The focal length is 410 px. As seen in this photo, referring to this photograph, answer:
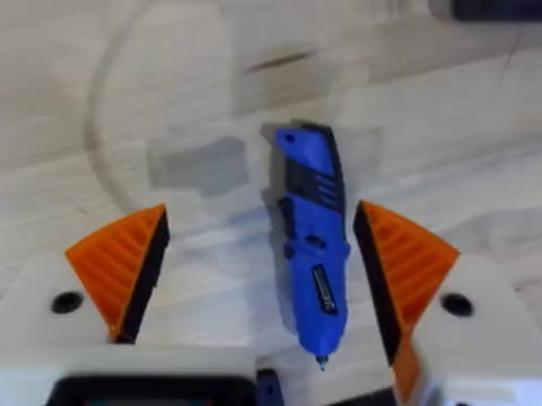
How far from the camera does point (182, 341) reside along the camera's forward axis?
0.37 m

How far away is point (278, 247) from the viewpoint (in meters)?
0.36

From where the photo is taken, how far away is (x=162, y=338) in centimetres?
36.5

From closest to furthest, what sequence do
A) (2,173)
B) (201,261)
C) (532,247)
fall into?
(2,173) → (201,261) → (532,247)

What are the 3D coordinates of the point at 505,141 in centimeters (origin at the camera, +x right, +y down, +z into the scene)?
(20.9, -5.5, 38.0)

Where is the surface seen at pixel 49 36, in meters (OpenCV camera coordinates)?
(-0.154, -0.116, 0.277)

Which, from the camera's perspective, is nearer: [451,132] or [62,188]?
[62,188]

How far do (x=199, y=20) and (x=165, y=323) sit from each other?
0.25 meters

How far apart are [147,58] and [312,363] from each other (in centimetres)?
31.5

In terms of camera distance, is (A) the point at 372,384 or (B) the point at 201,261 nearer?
(B) the point at 201,261

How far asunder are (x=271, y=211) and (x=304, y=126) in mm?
76

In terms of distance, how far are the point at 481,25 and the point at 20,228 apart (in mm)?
402

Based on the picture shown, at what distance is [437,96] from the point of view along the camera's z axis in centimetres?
35.3

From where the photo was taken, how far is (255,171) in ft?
1.11

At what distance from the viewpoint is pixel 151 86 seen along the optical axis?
301mm

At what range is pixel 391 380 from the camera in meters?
0.43

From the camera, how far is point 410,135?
358 millimetres

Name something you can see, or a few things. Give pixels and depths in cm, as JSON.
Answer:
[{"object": "blue screwdriver", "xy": [315, 259], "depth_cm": 32.8}]
